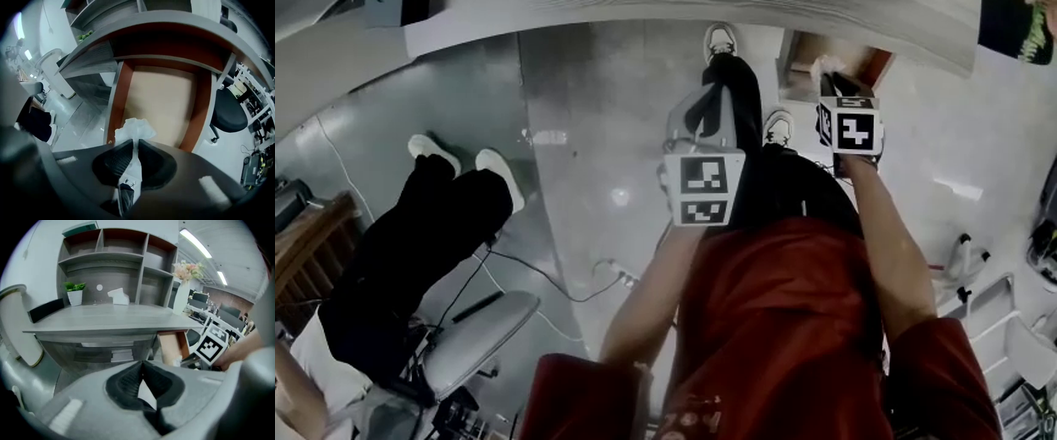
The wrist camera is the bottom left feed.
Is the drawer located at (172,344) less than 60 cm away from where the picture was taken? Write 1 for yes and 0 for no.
1

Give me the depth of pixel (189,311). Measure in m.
around 2.256 m

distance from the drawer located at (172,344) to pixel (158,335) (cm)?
around 13.5 cm

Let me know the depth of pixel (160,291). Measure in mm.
around 547 mm

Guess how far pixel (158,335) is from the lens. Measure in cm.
around 27.1 cm

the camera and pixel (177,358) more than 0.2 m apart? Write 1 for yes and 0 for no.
1

